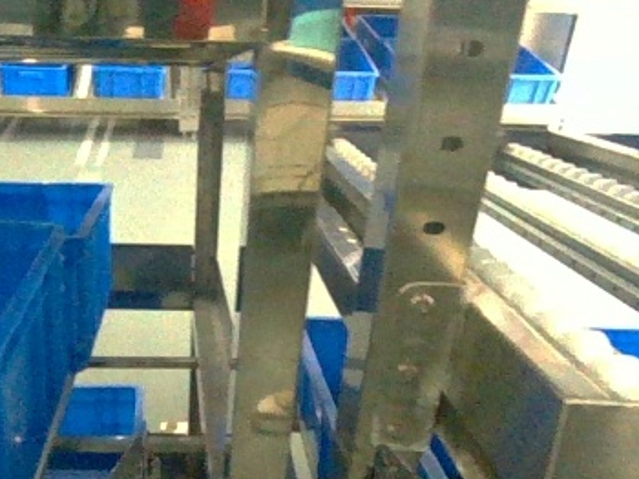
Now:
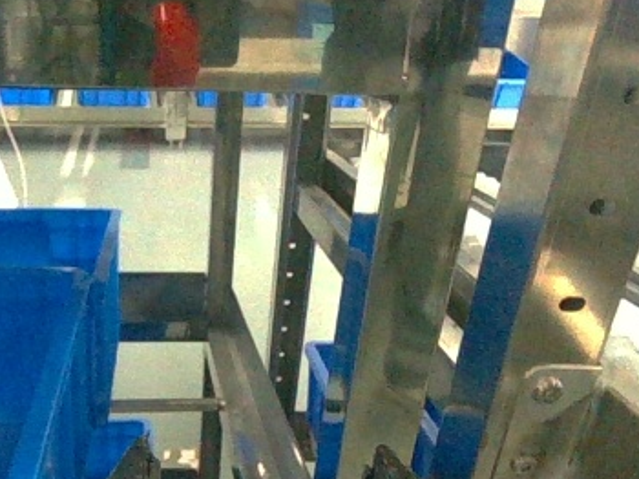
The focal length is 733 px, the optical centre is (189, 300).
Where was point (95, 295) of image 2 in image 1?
[76, 250]
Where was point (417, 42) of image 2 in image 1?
[272, 3]
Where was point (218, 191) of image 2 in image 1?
[205, 172]
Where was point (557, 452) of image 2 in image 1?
[434, 362]
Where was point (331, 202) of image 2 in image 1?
hidden
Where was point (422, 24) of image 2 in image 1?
out of view
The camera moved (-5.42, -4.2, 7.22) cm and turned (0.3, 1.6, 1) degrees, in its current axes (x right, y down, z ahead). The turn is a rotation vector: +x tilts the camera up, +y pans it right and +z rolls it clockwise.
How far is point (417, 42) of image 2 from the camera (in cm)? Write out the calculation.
Match in image 1: (272, 3)
Lens distortion: small
Without the rotation = (272, 3) rotated by (-0.3, -1.6, -1) degrees = (246, 7)
Disparity in x = 246 - 417 = -171 px
Pixels from centre = 246 - 189 = 57 px
Depth = (focal length × move right - pixels from centre × move ahead) / disparity = (733 × (-5.42) - 57 × 7.22) / (-171) = (-3972.86 - 411.54) / (-171) = -4384.4 / (-171) = 25.6 cm
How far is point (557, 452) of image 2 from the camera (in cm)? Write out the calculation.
Match in image 1: (434, 362)
Lens distortion: small
Without the rotation = (434, 362) rotated by (-0.3, -1.6, -1) degrees = (413, 361)
Disparity in x = 413 - 557 = -144 px
Pixels from centre = 413 - 189 = 224 px
Depth = (focal length × move right - pixels from centre × move ahead) / disparity = (733 × (-5.42) - 224 × 7.22) / (-144) = (-3972.86 - 1617.28) / (-144) = -5590.14 / (-144) = 38.8 cm
